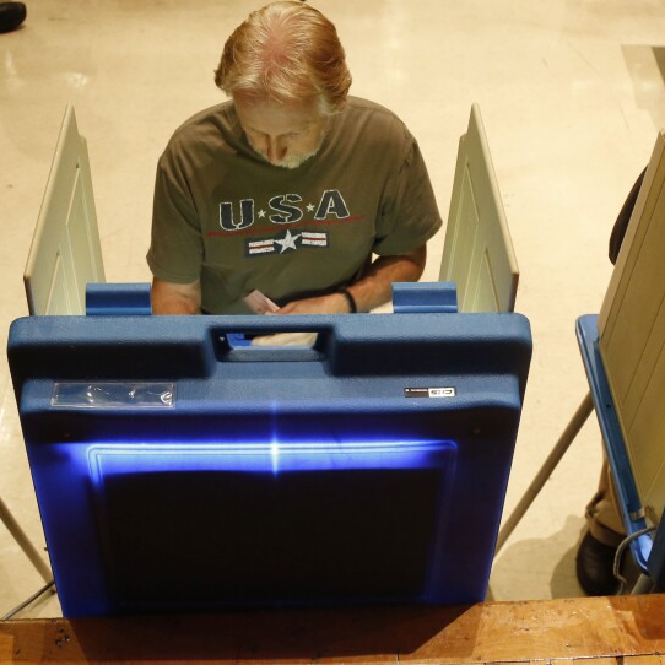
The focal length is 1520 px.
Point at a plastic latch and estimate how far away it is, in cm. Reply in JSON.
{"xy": [118, 299], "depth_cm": 161.4}
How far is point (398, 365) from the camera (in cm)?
161.9
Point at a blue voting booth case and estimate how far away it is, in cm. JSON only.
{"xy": [269, 458], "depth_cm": 163.7}
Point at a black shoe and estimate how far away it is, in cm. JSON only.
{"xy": [596, 567], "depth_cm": 272.5}
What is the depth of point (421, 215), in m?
2.42
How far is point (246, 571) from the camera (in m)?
1.77
